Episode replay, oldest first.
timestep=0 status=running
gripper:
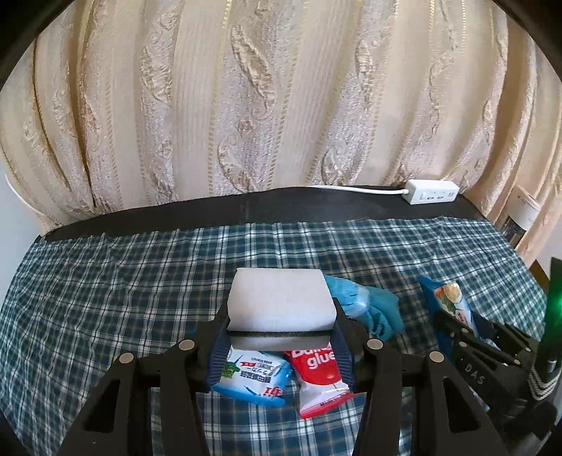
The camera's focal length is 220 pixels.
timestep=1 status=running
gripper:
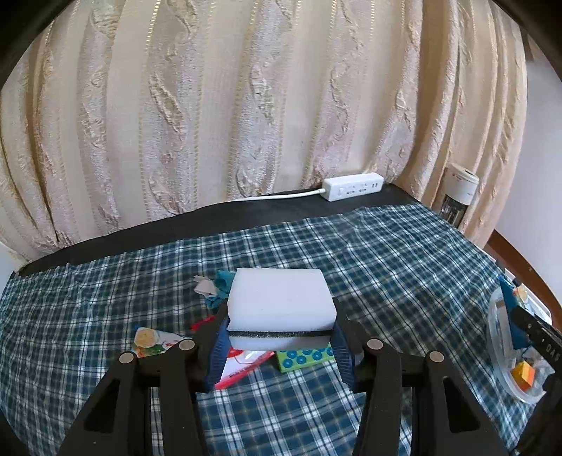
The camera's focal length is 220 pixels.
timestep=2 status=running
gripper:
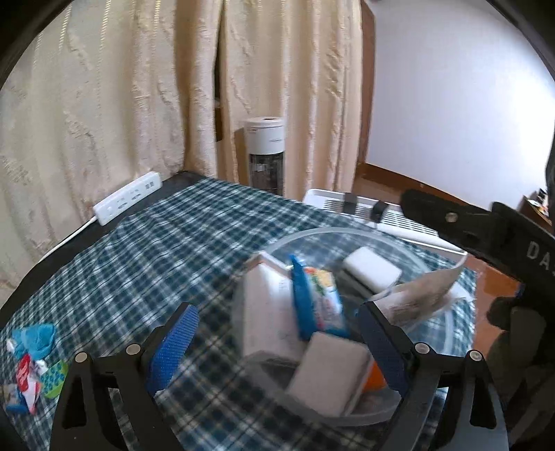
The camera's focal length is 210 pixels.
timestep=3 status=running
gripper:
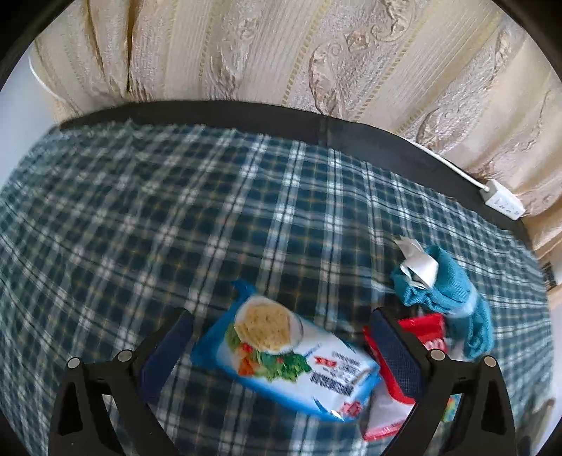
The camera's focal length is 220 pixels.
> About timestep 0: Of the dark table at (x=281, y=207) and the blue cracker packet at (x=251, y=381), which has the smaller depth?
The blue cracker packet
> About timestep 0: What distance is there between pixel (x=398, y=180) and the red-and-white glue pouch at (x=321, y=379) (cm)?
40.2 cm
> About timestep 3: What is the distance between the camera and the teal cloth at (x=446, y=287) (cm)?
10.6 cm
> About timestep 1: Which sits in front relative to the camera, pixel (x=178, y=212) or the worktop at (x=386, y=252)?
The worktop at (x=386, y=252)
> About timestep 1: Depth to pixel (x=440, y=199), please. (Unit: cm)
56.8 cm
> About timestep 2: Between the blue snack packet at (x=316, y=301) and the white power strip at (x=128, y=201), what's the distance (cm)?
46.1 cm
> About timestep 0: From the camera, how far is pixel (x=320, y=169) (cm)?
35.1 cm
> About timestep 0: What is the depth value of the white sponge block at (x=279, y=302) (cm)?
10.2 cm
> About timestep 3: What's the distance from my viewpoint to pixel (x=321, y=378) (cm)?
8.8 cm
